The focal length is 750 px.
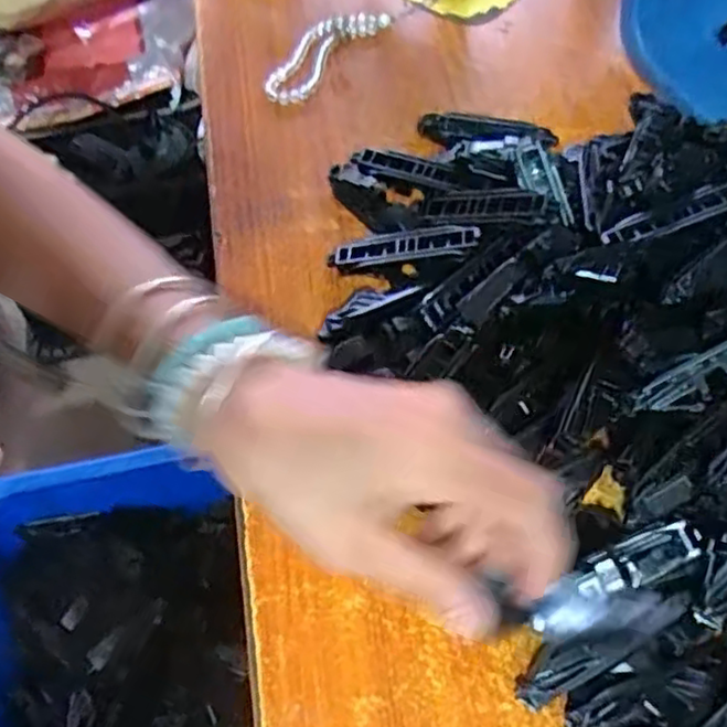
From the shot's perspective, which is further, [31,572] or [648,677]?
[31,572]

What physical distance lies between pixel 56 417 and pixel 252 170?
65.2 cm

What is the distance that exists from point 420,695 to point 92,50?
35.37 inches

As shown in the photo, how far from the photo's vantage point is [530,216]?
37.6 centimetres

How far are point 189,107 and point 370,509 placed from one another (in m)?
0.75

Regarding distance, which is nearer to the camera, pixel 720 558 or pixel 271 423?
pixel 271 423

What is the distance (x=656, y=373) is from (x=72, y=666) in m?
0.51

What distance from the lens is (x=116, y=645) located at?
0.62m

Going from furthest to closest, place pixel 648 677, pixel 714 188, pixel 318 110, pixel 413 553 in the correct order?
pixel 318 110, pixel 714 188, pixel 648 677, pixel 413 553

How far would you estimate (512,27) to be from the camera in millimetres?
514

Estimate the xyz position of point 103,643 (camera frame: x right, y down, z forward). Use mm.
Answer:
(-216, 232, 619)

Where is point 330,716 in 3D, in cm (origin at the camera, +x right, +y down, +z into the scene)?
(-1.3, 13.9, 29.4)

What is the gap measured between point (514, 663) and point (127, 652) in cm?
42.2

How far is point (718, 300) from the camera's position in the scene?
339mm

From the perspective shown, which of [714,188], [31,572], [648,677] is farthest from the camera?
[31,572]

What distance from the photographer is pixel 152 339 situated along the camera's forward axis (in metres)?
0.27

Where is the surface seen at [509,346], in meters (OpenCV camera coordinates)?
(0.069, -0.008, 0.351)

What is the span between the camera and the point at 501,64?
1.628 feet

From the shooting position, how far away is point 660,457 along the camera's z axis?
1.093 ft

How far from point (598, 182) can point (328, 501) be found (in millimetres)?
250

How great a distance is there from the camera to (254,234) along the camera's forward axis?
413 millimetres

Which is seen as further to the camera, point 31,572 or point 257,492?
point 31,572

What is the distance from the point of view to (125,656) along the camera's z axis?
0.62 meters
